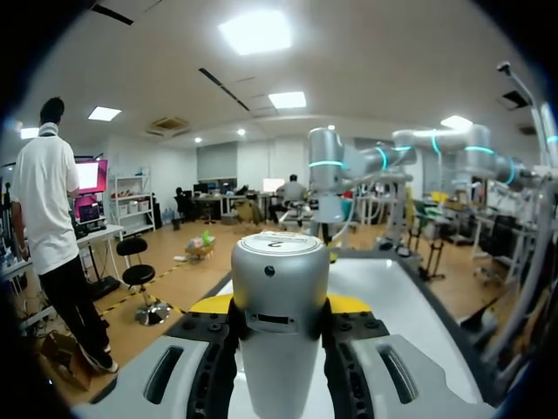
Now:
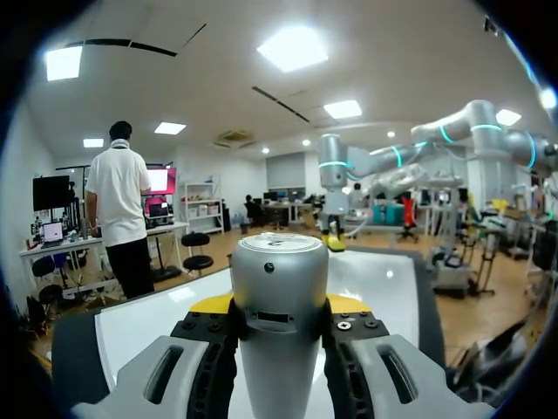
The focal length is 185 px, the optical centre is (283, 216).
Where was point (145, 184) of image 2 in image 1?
[73, 183]
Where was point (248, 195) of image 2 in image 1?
[179, 188]
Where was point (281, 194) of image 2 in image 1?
[211, 185]
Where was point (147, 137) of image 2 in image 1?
[80, 124]
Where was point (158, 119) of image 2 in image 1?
[94, 102]
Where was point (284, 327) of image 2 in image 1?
moved
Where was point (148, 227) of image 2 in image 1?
[79, 236]
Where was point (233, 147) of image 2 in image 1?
[166, 135]
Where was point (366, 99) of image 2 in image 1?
[316, 92]
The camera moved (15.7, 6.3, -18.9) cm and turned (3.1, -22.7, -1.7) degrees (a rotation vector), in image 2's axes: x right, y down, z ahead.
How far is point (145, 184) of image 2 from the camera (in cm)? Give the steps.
In image 1: (73, 183)
Lens distortion: too large to triangulate
Estimated depth ≈ 105.7 cm
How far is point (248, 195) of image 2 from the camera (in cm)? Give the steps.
In image 1: (179, 188)
Lens distortion: too large to triangulate
Estimated depth ≈ 594.4 cm
